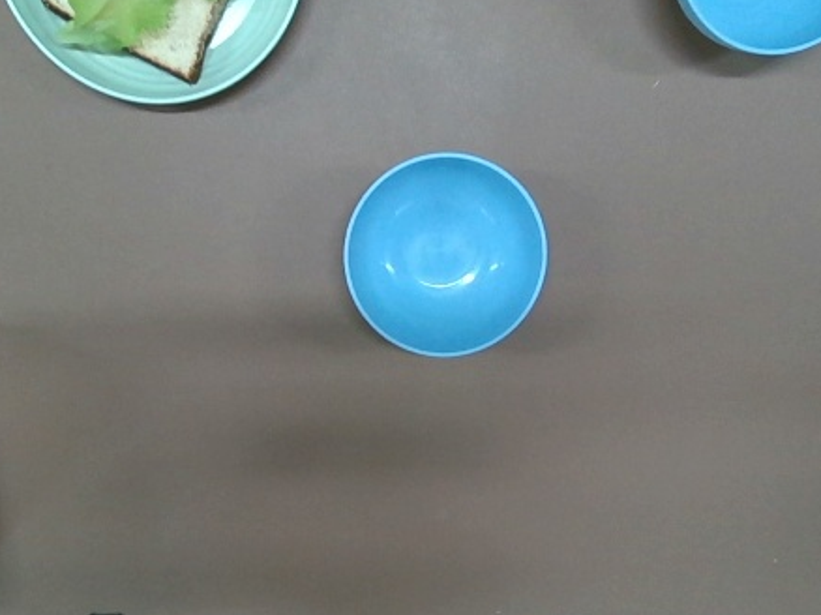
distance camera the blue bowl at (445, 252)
51.3 cm, roughly.
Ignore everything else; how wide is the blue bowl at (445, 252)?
Approximately 13.3 cm.
